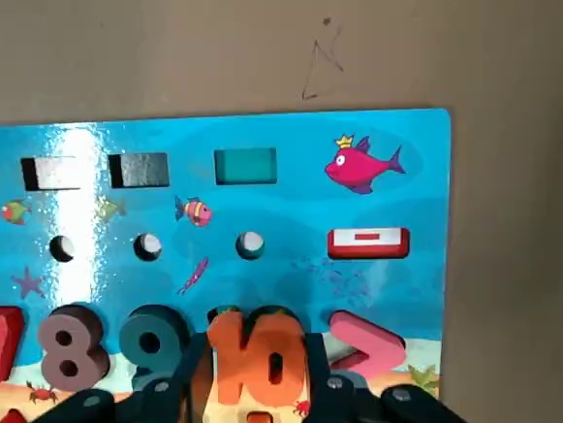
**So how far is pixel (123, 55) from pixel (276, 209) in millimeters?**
87 millimeters.

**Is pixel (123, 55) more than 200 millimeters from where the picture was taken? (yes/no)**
No.

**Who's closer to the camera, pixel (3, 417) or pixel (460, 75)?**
Pixel (460, 75).

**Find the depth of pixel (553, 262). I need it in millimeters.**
154 millimeters.

